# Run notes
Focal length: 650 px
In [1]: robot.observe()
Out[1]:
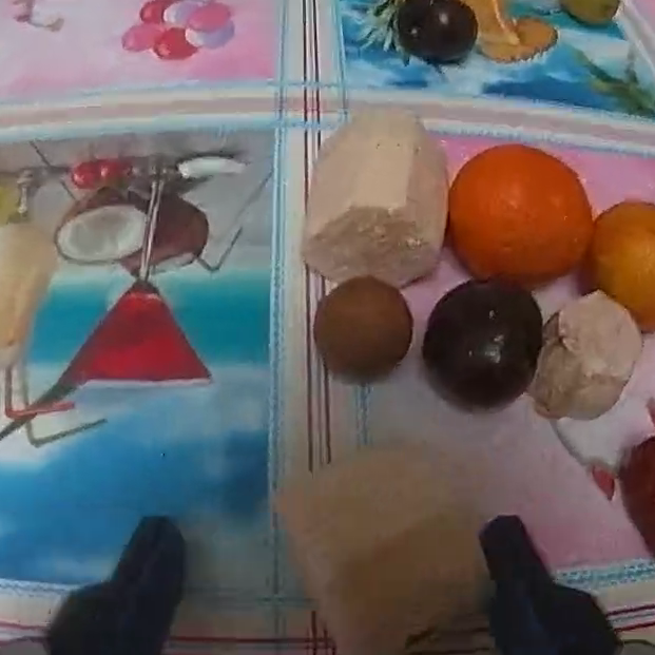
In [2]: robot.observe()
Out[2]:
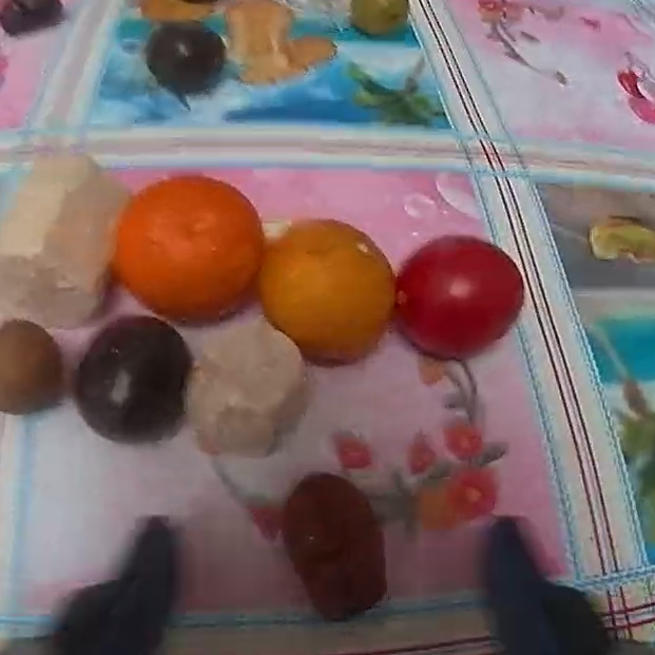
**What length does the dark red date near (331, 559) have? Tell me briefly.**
3.0 centimetres, roughly.

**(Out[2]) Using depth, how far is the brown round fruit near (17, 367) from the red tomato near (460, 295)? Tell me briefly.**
That's roughly 10.0 centimetres.

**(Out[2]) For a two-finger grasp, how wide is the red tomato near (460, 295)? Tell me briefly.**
Best guess: 3.1 centimetres.

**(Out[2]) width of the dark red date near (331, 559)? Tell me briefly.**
I'd put it at 2.0 centimetres.

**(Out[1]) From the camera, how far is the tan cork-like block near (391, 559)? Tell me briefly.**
It's roughly 9.5 centimetres from the lens.

